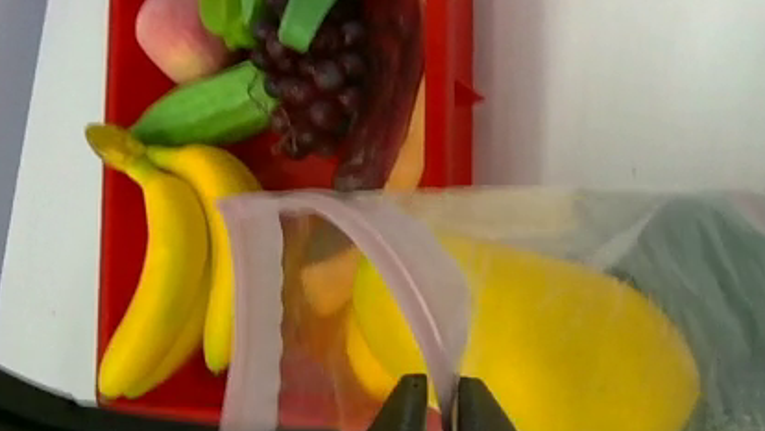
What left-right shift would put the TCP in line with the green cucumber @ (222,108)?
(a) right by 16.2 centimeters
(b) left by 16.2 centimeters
(b) left by 16.2 centimeters
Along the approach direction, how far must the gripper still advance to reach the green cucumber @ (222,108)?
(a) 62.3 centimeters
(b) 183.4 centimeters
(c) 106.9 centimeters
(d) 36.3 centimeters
(d) 36.3 centimeters
